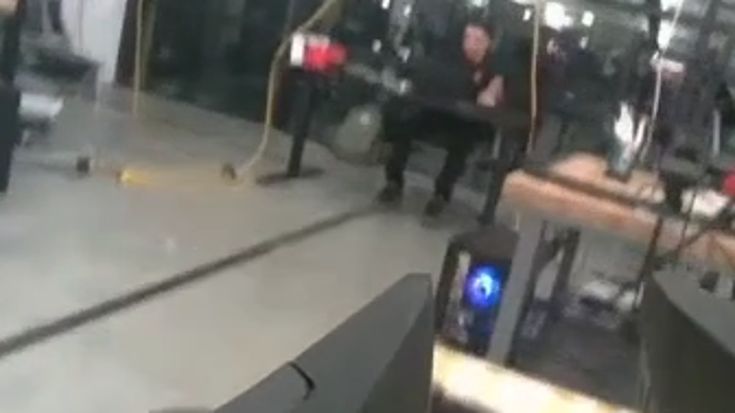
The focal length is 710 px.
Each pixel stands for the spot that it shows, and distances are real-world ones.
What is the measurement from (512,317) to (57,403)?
1204 millimetres

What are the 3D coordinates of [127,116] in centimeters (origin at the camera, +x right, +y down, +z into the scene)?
(-163.6, -63.4, 523.5)

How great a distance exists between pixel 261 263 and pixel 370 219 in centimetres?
106.4

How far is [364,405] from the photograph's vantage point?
67 millimetres

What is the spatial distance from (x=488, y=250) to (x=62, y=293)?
145.5cm

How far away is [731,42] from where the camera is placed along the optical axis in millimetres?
4021

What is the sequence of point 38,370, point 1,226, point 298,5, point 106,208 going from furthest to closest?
point 298,5
point 106,208
point 1,226
point 38,370

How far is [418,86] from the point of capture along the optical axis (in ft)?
13.505

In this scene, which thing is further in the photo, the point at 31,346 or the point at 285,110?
the point at 285,110

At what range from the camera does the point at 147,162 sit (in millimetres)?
4261

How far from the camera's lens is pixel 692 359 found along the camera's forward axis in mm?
82

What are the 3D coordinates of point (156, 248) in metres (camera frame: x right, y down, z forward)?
(-0.867, 0.170, 3.169)

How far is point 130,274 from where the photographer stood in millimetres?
2858

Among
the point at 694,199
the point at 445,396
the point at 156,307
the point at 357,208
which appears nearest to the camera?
the point at 445,396

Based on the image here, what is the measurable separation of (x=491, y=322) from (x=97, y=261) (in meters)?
1.564

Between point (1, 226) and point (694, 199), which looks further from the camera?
point (1, 226)

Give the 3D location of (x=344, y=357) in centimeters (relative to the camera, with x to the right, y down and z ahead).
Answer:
(-0.2, 1.6, 7.8)

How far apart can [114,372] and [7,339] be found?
1.116ft

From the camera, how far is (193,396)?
2142 millimetres

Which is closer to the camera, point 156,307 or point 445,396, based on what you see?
point 445,396

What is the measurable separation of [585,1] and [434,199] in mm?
1591

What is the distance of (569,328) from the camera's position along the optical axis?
8.503 ft

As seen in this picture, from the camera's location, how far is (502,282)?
2.249 meters
